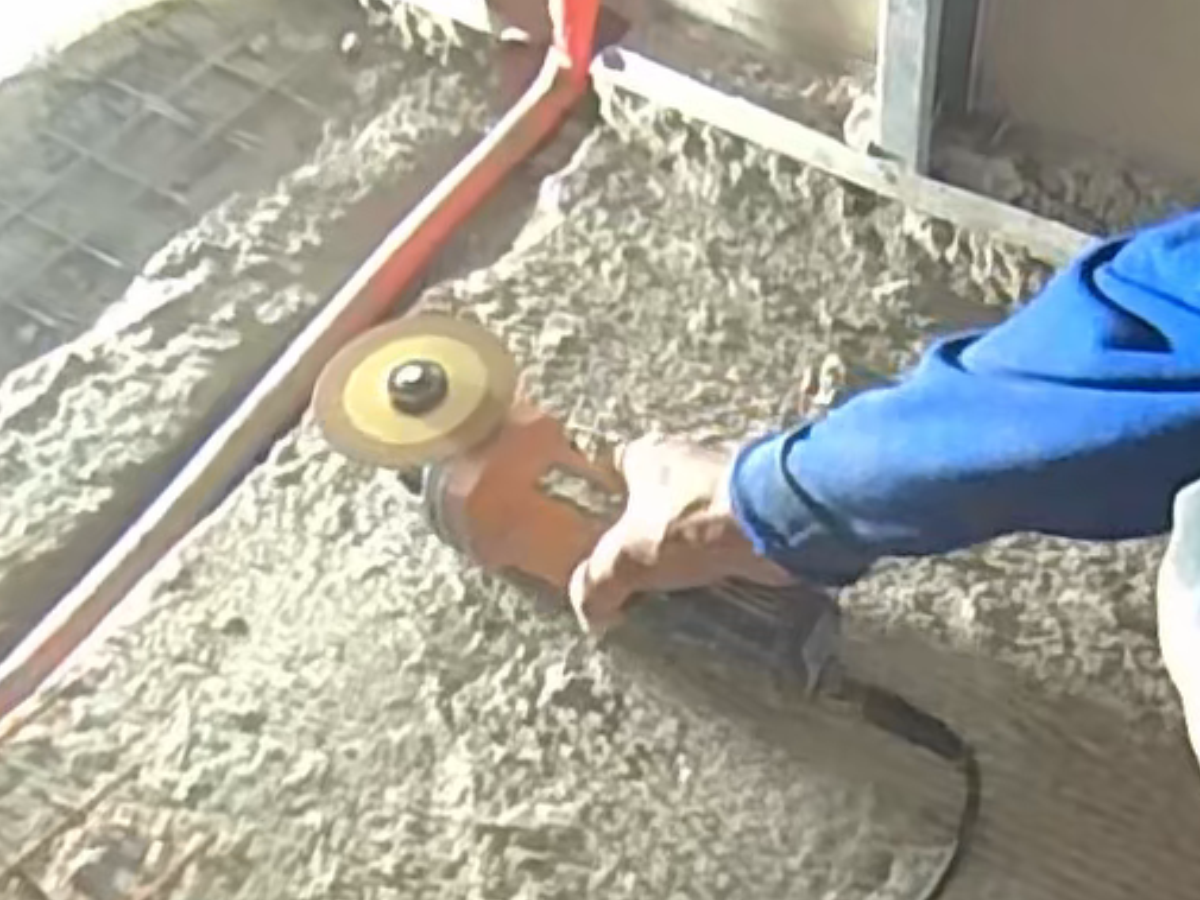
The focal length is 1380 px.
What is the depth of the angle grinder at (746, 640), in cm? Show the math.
Edge pixels: (396, 320), (960, 772)
True span ≈ 34.3 cm
Span in the image = √((960 − 396)² + (772 − 320)²) = 723 px
Distance = focal length × true span ÷ span in the image = 1380 × 34.3 ÷ 723 = 65.5 cm
